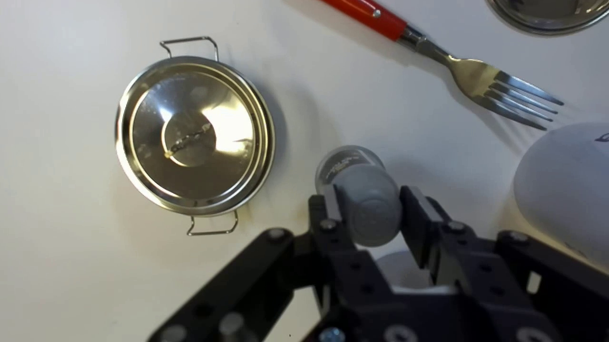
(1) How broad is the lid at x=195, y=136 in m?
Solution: I'd put it at 0.102 m.
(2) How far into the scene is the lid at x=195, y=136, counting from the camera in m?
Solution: Around 0.223 m.
